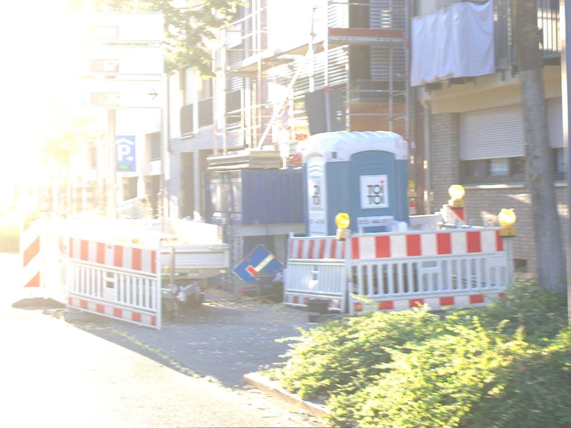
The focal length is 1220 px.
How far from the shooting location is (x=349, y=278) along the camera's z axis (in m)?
14.9

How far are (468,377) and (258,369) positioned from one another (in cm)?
447

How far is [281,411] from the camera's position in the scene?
8934 millimetres

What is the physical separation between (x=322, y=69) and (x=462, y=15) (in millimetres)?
3402

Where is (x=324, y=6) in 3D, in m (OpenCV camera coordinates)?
(0.73, -3.82, 22.69)

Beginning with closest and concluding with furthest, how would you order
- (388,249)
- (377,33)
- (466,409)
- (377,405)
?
(466,409) < (377,405) < (388,249) < (377,33)

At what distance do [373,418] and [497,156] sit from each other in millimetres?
13838

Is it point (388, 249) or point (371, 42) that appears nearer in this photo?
point (388, 249)

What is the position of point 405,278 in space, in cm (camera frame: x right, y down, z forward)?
(141, 76, 1445)

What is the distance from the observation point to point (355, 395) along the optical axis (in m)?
8.42

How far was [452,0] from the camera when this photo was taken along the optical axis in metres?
21.7

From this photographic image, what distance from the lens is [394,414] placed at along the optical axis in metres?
7.64

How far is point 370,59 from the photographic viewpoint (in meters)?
23.4

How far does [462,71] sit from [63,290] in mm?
7556

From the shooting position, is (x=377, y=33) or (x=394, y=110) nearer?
(x=377, y=33)

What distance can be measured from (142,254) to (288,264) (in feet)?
14.1

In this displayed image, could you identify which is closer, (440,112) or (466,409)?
(466,409)

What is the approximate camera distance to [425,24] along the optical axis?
21.6 metres

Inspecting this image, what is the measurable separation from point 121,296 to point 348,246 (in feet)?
9.33

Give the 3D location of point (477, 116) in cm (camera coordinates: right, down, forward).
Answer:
(339, -171, 2165)

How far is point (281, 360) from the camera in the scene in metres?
11.6

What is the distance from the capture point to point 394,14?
23223 millimetres

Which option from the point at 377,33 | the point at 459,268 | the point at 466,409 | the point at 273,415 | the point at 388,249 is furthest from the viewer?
the point at 377,33
